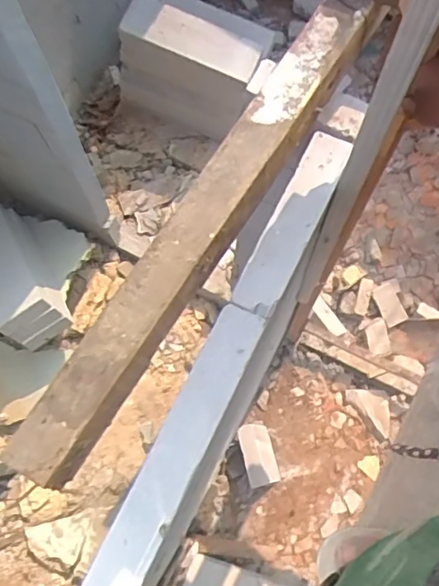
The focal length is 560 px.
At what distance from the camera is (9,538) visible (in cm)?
252.7

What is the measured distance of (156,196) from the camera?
2888mm

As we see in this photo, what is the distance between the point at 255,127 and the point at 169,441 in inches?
19.40

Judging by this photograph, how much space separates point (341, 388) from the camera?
2773 mm

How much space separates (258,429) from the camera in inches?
101.07

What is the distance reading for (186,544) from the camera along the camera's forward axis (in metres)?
2.235

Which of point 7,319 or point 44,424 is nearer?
point 44,424

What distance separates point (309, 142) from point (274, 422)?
195.2 cm

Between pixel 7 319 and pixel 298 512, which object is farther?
pixel 298 512

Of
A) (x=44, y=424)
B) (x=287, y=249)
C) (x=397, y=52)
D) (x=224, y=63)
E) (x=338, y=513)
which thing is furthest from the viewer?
(x=338, y=513)

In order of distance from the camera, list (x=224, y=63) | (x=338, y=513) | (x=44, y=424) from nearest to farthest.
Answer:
(x=44, y=424) → (x=224, y=63) → (x=338, y=513)

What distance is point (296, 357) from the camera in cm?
283.9

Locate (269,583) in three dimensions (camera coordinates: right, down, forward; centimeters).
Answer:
(20.9, 121.7, 231.6)

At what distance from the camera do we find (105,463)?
259.7 centimetres

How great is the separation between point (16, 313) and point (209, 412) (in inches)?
54.55

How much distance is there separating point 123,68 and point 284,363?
1.654m

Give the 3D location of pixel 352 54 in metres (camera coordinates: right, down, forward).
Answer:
(0.227, -0.407, 0.944)

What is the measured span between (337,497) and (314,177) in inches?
80.23

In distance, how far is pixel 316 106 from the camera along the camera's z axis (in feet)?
2.994

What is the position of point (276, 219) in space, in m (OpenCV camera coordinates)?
(0.095, -0.123, 0.927)

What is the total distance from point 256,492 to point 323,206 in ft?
6.794

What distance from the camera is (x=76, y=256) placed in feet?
7.729

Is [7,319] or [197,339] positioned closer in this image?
[7,319]
